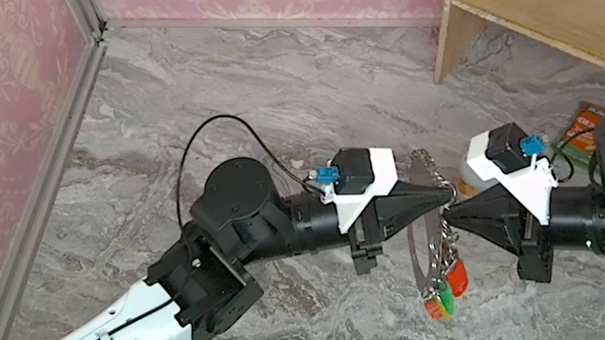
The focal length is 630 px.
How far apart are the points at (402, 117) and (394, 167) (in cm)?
57.7
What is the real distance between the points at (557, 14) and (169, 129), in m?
0.666
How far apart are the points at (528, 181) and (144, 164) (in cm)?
68.8
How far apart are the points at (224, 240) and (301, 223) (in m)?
0.080
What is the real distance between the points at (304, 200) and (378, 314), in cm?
36.5
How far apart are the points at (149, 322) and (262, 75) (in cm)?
67.9
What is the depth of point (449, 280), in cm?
60.1
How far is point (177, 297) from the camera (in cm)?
53.0
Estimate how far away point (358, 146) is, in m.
1.050
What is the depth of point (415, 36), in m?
1.224
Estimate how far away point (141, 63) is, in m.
1.179
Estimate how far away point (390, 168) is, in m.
0.516
